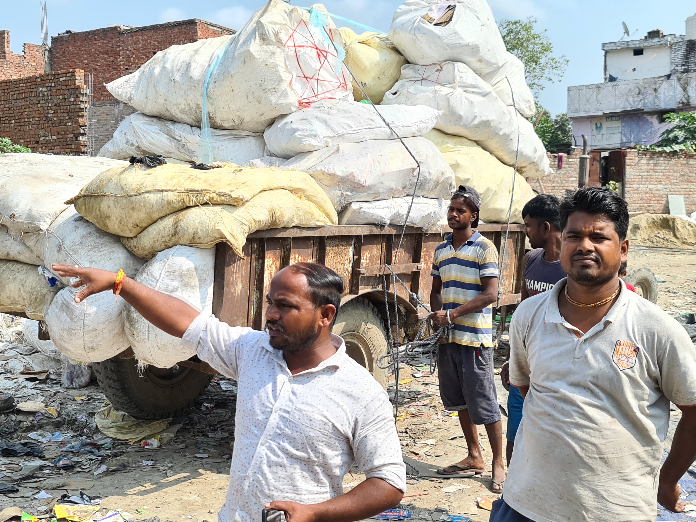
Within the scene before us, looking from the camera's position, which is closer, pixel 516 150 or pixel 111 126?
pixel 516 150

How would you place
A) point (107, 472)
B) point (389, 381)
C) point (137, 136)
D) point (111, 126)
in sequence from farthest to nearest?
point (111, 126), point (389, 381), point (137, 136), point (107, 472)

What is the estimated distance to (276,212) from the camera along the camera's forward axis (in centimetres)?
324

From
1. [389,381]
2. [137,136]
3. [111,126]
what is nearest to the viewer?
[137,136]

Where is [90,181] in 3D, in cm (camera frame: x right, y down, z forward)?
(-138, -43, 341)

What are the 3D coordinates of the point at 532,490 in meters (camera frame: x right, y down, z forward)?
(0.54, 0.67, 1.85)

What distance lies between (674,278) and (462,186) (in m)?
9.68

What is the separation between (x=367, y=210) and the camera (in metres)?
3.96

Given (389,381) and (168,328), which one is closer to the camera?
(168,328)

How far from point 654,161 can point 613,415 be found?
1845 centimetres

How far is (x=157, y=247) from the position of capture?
3004 mm

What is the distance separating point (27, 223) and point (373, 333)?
2.12m

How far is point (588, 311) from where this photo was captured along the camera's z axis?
1837 millimetres

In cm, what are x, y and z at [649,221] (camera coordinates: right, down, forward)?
(794, -103, 1677)

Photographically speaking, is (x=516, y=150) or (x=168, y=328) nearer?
(x=168, y=328)

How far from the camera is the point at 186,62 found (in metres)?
4.43

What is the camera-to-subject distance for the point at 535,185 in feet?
59.1

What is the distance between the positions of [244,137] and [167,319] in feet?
9.40

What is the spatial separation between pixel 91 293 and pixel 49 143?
10288 mm

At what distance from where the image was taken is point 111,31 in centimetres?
1609

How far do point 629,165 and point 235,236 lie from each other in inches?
680

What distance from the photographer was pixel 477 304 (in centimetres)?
354

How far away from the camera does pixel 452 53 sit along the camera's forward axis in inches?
199
